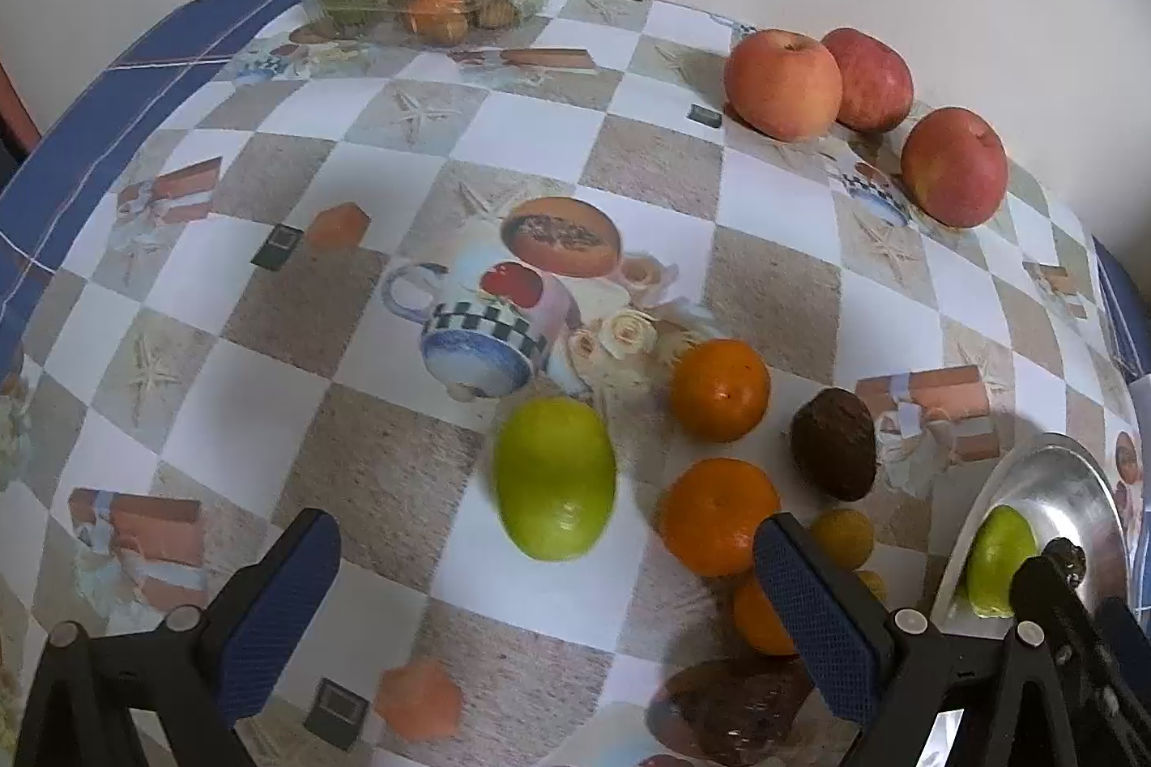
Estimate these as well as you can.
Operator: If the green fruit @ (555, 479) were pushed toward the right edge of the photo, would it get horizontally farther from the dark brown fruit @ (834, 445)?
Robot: no
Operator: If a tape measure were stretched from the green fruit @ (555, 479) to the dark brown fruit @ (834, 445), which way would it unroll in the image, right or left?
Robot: right
